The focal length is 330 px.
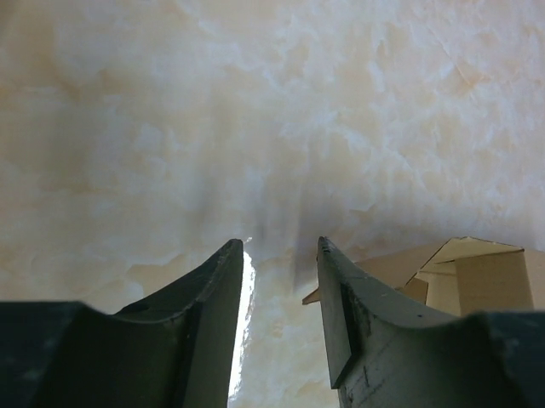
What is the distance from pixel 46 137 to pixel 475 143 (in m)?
0.34

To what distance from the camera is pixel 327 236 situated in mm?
235

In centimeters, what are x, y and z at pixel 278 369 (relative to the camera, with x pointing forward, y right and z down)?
(21.5, 0.1, 10.7)

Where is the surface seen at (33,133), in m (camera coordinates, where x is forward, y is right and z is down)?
(0.157, -0.116, -0.034)

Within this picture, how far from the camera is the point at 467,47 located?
1.028ft

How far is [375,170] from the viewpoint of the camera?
0.26m

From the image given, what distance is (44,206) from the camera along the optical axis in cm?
15.9

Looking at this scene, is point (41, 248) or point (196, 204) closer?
point (41, 248)

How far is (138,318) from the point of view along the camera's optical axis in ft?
0.22

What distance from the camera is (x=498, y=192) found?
333 millimetres

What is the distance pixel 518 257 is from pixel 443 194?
11.3 centimetres

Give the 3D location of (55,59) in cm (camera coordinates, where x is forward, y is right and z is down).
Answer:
(16.2, -10.9, -7.2)

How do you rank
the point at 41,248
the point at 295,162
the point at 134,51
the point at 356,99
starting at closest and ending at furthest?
the point at 41,248, the point at 134,51, the point at 295,162, the point at 356,99

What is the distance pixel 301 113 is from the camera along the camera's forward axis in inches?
8.93

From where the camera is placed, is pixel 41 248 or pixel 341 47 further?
pixel 341 47

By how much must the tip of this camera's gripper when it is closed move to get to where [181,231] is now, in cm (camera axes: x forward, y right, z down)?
(3.9, -5.5, -0.4)

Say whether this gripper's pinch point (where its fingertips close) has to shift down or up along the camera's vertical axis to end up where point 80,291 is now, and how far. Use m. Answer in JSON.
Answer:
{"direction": "down", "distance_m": 0.024}

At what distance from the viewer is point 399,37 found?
10.71 inches

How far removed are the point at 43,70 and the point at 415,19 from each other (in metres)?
0.28

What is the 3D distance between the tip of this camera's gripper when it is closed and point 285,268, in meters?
0.07

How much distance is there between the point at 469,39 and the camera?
1.036 ft

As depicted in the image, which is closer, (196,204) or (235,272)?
(235,272)

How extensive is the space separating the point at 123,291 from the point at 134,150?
0.246 ft

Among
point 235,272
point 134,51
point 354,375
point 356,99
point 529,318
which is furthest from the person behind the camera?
point 356,99

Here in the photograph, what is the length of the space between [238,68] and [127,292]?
0.15 m

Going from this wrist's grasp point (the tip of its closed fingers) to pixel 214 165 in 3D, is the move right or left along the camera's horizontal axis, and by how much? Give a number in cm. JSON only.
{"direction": "left", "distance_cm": 3.8}

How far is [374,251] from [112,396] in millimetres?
233
